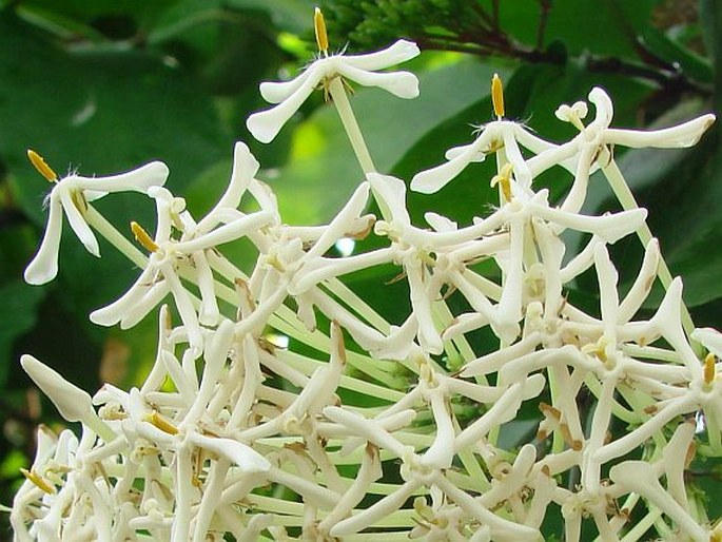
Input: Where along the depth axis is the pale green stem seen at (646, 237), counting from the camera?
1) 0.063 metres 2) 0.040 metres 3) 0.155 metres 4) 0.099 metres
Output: 4
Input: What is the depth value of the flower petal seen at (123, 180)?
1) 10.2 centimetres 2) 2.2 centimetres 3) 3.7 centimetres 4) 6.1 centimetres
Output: 1
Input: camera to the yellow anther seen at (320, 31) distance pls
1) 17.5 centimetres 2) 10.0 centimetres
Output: 2
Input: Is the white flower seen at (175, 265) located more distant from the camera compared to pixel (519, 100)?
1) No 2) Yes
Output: 1
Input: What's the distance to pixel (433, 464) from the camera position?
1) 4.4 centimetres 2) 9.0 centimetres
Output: 2
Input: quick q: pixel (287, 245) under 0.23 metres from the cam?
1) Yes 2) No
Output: 1
